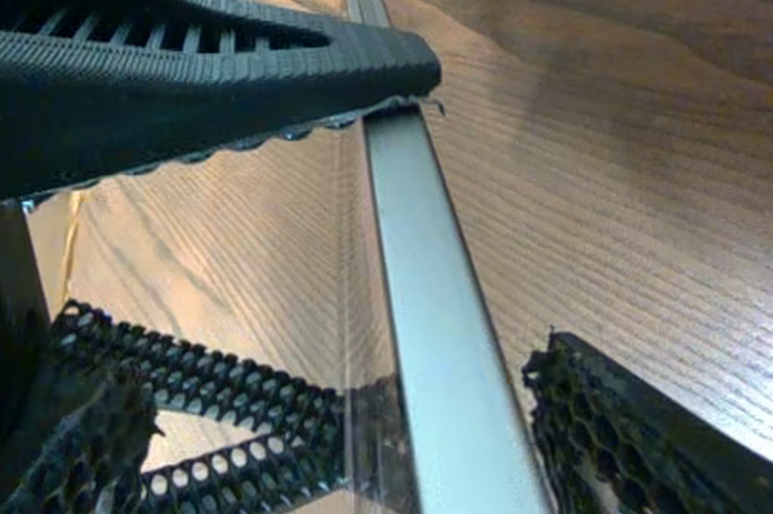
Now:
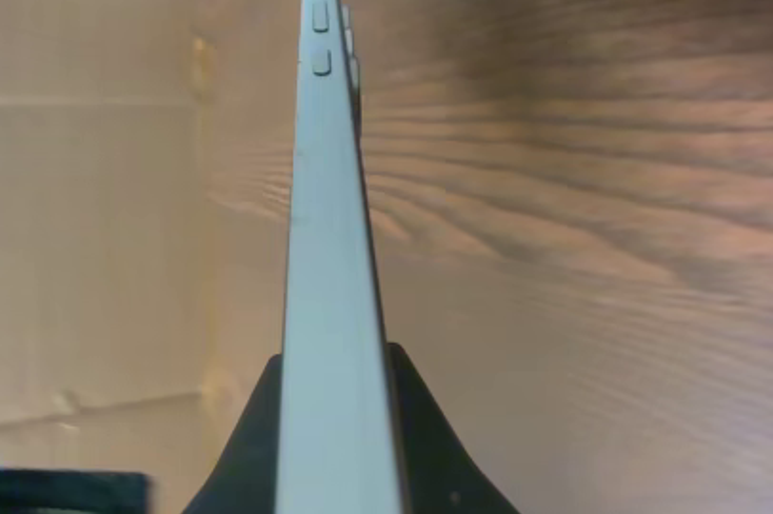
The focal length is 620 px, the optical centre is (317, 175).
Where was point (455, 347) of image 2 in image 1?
hidden
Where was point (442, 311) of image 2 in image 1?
hidden
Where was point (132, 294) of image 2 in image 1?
hidden
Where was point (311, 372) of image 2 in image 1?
moved
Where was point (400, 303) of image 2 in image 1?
hidden
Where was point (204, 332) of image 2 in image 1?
hidden
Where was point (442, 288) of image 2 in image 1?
hidden
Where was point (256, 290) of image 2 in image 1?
hidden
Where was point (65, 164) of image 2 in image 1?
out of view
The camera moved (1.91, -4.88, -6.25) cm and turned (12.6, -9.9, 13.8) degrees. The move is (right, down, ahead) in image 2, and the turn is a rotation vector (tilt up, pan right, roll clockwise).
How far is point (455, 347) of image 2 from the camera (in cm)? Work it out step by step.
In image 1: hidden, so can't triangulate
Depth ≈ 30.1 cm
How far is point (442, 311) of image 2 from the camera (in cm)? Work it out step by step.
In image 1: hidden, so can't triangulate
Depth ≈ 31.1 cm
